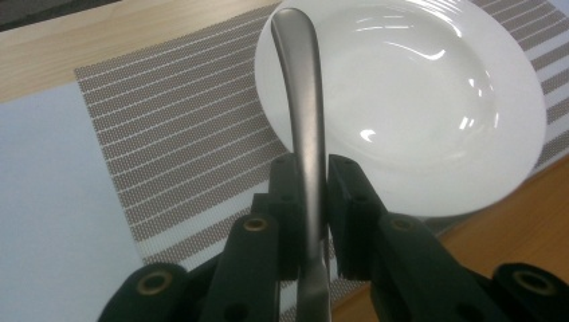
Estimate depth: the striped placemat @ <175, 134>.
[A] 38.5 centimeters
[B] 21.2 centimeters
B
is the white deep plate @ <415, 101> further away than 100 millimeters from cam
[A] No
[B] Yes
B
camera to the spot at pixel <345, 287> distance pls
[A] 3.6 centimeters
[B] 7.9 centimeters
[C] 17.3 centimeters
C
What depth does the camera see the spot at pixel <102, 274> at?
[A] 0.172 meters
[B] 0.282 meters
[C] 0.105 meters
A
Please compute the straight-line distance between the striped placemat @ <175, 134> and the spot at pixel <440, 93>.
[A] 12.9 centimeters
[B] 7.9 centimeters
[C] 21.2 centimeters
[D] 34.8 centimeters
C
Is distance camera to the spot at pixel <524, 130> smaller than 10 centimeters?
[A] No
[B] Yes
A
